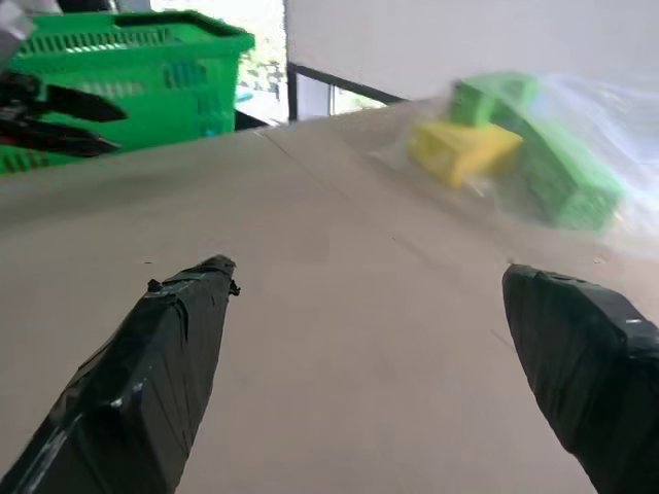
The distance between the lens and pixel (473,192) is 0.469 meters.
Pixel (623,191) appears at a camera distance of 0.374 meters.
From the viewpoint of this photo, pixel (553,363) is 0.078 meters away.
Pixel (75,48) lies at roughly 0.655 meters from the camera.
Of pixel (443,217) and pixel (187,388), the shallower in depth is pixel (187,388).
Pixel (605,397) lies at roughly 0.064 meters from the camera.
